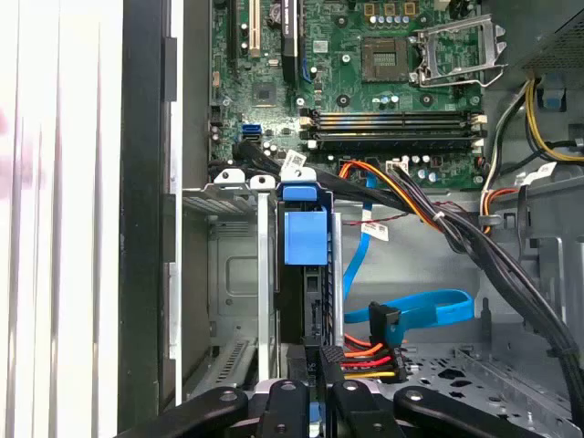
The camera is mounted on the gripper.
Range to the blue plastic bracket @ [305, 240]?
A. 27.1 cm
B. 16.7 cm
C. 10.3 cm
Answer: B
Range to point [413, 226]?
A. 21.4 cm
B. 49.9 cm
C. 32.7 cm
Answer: C
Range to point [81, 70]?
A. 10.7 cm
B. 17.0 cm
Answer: B
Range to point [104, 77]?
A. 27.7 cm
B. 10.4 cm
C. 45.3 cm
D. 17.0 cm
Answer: D
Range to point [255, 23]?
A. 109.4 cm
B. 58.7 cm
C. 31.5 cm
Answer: C
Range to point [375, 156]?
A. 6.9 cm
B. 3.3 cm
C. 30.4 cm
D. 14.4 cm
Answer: C
